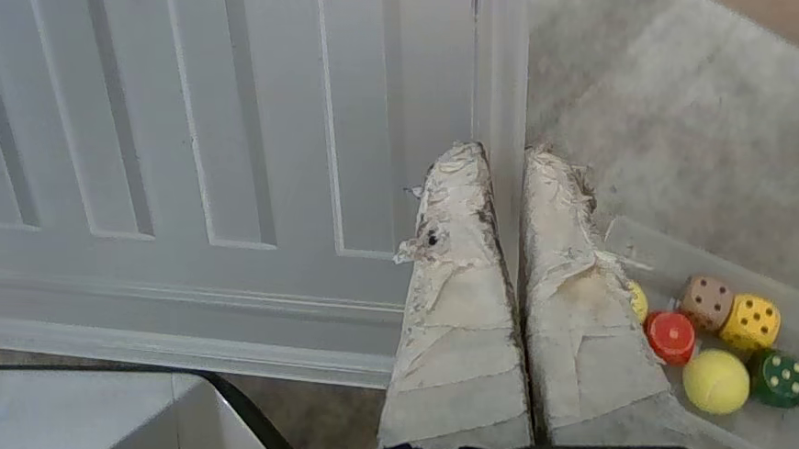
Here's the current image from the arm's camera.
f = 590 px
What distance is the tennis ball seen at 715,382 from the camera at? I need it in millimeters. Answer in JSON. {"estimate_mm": 621}
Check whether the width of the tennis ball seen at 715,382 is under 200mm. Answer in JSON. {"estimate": true}
